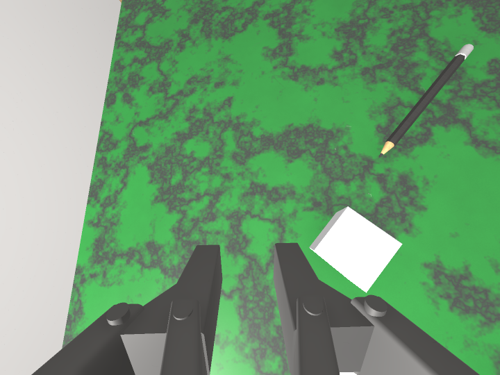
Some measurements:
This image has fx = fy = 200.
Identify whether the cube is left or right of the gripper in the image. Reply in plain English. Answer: I'm going with right.
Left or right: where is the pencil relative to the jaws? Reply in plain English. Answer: Going by the photo, right.
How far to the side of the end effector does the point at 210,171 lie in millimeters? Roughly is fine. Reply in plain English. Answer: For the point at 210,171: 39 millimeters left.
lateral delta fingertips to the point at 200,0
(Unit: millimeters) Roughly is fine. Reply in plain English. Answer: My estimate is 62 millimeters left.
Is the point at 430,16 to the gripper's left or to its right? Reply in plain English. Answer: Right.
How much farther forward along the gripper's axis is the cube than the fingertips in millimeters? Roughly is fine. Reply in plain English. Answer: Still 48 millimeters.
